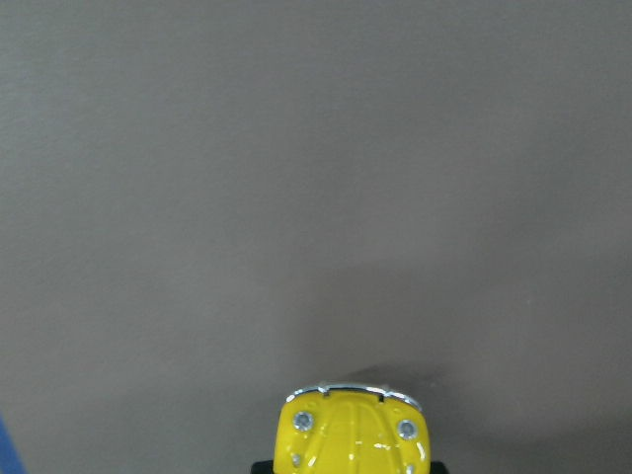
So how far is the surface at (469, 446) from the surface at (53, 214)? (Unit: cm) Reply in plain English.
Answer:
Straight-line distance, the surface at (469, 446) to the surface at (53, 214): 19.0 centimeters.
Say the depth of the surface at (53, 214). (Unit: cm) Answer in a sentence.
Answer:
Seen from the camera, the surface at (53, 214) lies at a depth of 17.3 centimeters.
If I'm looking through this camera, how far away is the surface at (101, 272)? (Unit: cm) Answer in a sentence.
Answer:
The distance between the camera and the surface at (101, 272) comes out to 17.7 centimeters.
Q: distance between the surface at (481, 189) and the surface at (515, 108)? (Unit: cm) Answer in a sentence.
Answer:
The real-world distance between the surface at (481, 189) and the surface at (515, 108) is approximately 3.1 centimeters.
